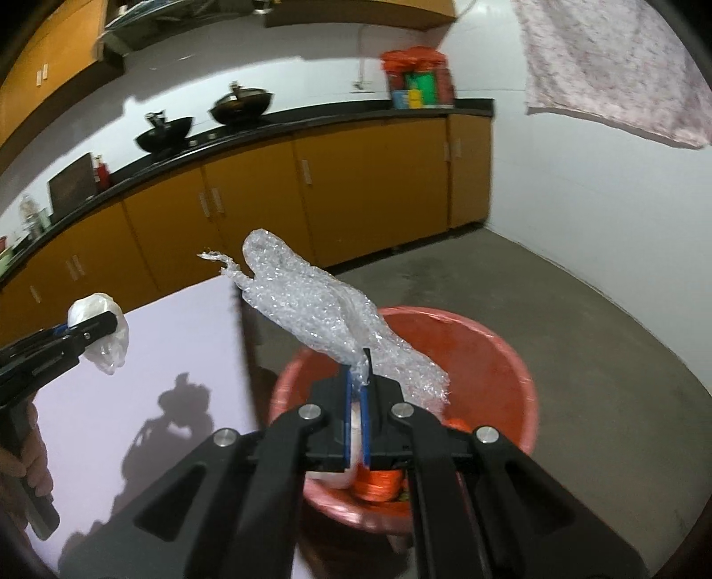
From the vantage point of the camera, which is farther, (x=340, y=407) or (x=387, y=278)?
(x=387, y=278)

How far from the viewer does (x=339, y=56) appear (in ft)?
4.02

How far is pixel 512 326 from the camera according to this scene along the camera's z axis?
0.94 metres

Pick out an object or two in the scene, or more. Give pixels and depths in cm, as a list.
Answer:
- orange-red bucket (489,356): 30.0 cm

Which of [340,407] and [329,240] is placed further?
[329,240]

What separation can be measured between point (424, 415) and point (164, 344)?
0.42 meters

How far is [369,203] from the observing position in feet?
4.05

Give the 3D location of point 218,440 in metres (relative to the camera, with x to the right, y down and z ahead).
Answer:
(-0.038, 0.042, 0.061)

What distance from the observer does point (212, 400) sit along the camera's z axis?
0.26 metres

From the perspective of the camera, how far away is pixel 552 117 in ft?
2.85

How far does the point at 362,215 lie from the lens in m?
1.25

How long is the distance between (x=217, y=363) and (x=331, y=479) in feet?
0.65

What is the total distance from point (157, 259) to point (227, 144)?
565 millimetres

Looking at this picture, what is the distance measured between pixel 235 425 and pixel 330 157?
1081 mm

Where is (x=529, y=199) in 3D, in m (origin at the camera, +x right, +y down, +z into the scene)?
(0.973, -0.509, 1.239)

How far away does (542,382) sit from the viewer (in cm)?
70.1

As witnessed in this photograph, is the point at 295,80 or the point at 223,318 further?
the point at 295,80

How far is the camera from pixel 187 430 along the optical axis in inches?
8.98
